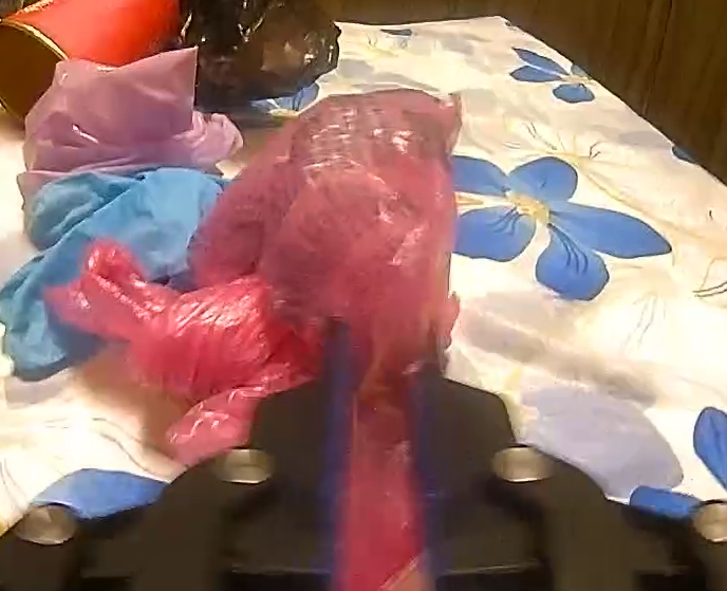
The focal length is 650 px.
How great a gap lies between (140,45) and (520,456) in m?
0.258

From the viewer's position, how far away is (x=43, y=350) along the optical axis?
0.536 feet

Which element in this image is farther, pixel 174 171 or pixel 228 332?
pixel 174 171

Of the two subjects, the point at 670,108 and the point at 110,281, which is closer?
the point at 110,281

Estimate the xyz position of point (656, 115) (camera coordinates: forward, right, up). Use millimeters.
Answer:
(843, 422, 246)

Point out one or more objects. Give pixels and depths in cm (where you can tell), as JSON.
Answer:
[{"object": "crumpled blue plastic bag", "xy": [89, 231]}, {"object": "floral tablecloth", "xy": [649, 336], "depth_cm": 20.1}, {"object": "lilac plastic bag", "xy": [126, 119], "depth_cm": 18.1}, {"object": "pink plastic bag", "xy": [327, 231], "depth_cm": 12.2}, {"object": "red tube", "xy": [84, 35], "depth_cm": 24.3}, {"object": "black plastic bag", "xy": [253, 24]}]

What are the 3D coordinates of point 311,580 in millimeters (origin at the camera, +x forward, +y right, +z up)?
(72, -6, -34)

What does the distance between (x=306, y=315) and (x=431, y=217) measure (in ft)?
0.099

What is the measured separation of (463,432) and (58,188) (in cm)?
14.6

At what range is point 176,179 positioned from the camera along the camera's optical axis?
18.3 cm

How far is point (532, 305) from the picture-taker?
0.209 meters

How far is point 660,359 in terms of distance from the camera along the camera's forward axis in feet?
0.634

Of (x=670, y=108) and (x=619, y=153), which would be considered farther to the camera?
(x=670, y=108)

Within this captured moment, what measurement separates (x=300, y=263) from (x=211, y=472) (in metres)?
0.051

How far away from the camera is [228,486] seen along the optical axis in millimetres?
81

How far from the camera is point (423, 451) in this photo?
0.091 m

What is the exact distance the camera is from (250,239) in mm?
138

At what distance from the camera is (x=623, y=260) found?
0.768 feet
